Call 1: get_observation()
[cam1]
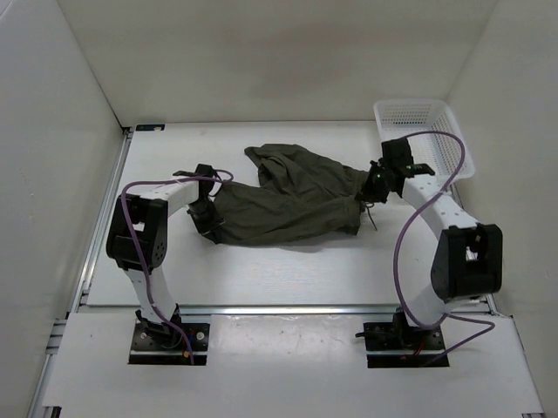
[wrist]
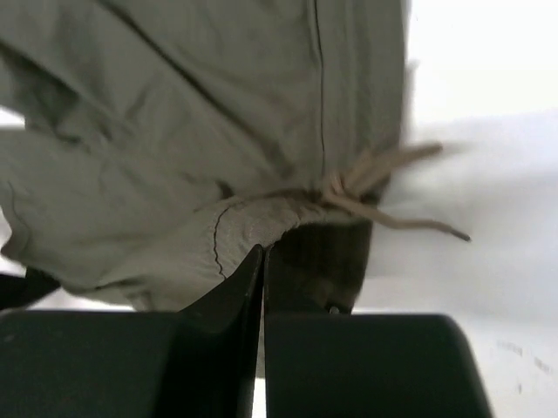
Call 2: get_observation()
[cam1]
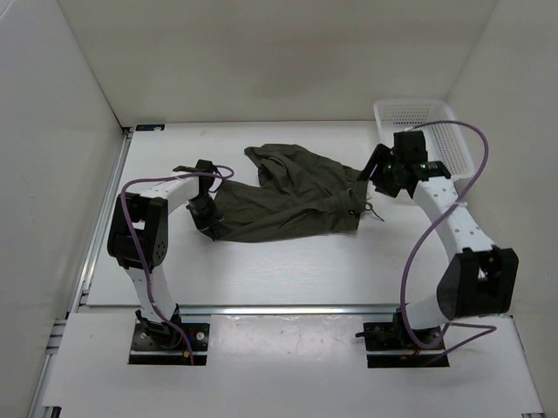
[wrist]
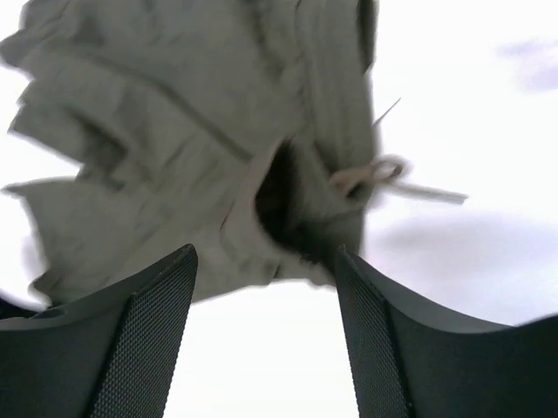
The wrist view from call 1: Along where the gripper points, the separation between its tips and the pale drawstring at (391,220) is 6 cm.
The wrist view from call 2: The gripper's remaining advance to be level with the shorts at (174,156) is 19 cm.
